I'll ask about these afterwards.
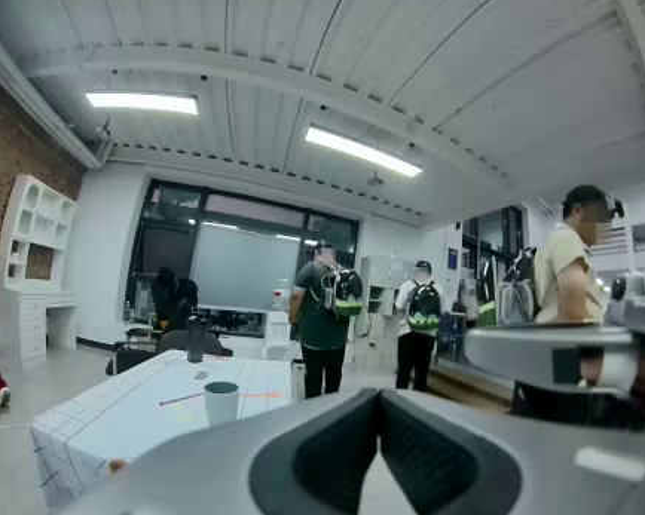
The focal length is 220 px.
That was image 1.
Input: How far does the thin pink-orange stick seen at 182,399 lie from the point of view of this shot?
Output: 0.55 m
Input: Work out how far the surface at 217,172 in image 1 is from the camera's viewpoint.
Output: 3.19 m
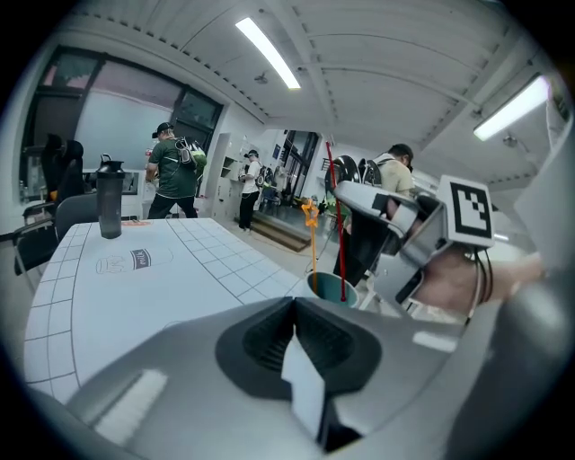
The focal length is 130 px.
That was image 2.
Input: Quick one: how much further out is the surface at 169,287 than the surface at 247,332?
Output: 0.14 m
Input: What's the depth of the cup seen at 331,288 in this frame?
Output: 0.21 m
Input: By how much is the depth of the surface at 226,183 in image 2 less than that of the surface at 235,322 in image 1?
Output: 0.88 m
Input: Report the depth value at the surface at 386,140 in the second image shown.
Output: 2.21 m
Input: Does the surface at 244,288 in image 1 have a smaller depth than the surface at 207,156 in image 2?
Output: No
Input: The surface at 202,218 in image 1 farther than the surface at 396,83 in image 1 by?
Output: 1.91 m
